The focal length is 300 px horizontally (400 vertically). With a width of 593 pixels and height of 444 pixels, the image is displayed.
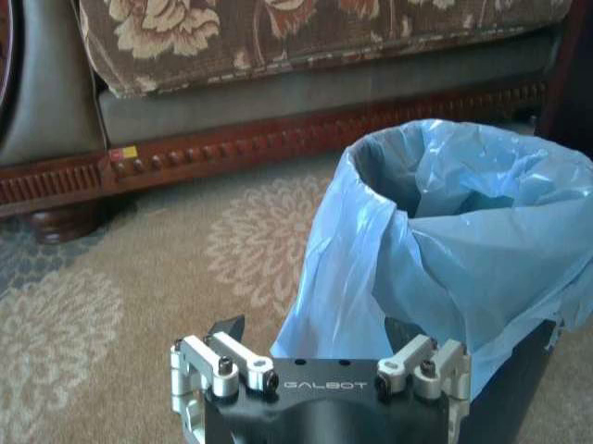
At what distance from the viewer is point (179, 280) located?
0.62 meters

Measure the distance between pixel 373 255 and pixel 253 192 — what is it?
0.66 metres

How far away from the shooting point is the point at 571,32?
0.55m

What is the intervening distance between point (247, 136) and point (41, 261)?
519 mm

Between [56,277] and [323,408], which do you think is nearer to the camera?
[323,408]

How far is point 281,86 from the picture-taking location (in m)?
0.76

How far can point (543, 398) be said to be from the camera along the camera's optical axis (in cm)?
41.1

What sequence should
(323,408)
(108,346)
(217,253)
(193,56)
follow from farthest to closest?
(217,253) → (193,56) → (108,346) → (323,408)

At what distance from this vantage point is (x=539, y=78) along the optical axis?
1035 mm

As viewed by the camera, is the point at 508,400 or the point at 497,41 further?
the point at 497,41

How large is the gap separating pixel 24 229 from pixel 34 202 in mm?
188

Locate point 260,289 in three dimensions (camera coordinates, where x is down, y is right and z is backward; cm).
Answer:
(9.4, -7.8, -59.0)

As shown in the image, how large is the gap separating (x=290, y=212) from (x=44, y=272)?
55.8 cm

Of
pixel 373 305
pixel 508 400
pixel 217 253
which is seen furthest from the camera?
pixel 217 253

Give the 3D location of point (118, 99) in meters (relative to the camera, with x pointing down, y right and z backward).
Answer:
(-0.206, -0.398, -0.654)

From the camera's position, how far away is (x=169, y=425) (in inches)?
15.99

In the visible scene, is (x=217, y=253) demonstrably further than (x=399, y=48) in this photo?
No

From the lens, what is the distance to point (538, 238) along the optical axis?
212mm

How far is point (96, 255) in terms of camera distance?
68.8 centimetres

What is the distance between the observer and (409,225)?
0.24 m

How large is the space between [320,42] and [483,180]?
45.1 centimetres

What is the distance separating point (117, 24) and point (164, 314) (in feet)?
1.34

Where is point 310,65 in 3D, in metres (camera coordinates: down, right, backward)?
(-0.277, 0.023, -0.696)
